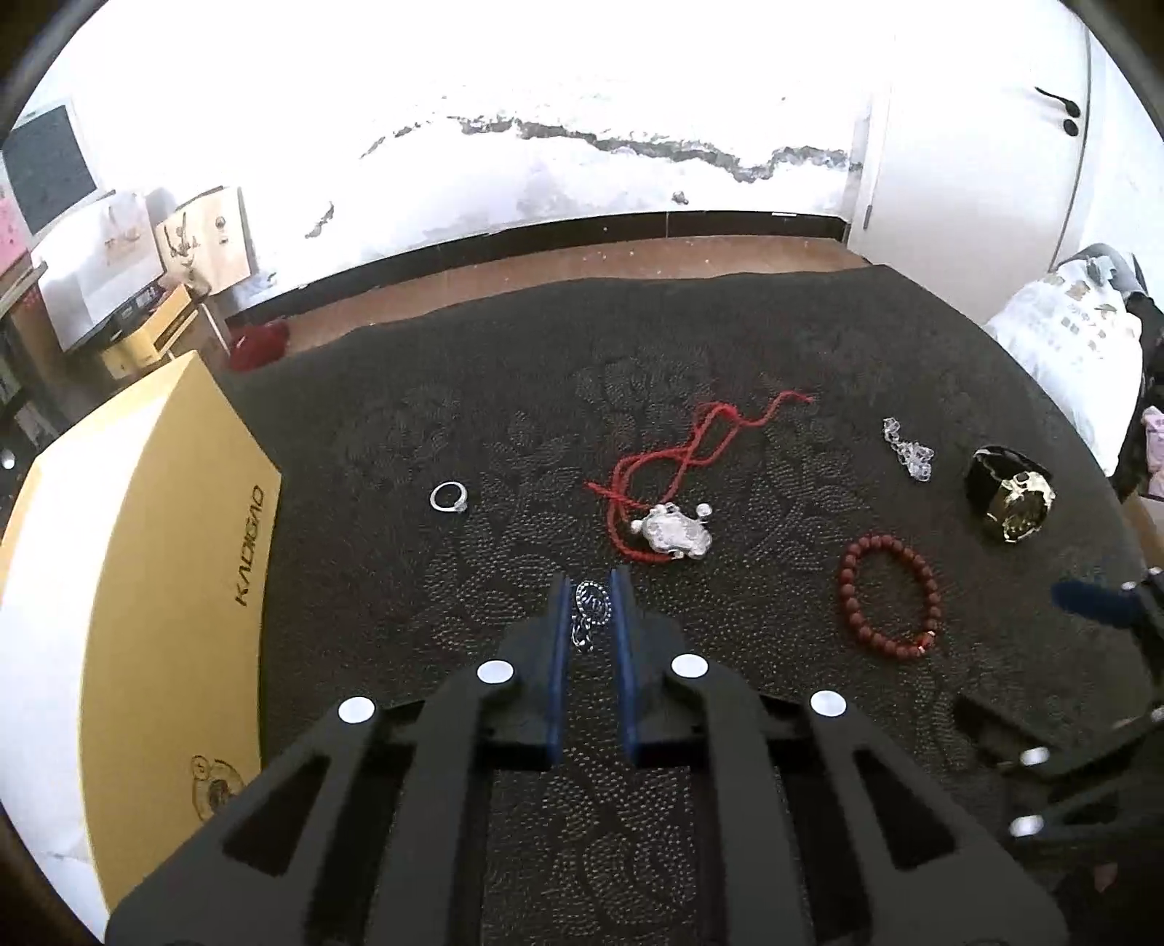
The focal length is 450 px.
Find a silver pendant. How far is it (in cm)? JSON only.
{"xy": [670, 535], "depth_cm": 19.4}
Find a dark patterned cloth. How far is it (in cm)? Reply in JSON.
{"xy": [510, 379], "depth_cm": 28.6}
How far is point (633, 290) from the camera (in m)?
0.35
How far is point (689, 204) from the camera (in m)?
1.35
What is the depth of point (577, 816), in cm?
13.3
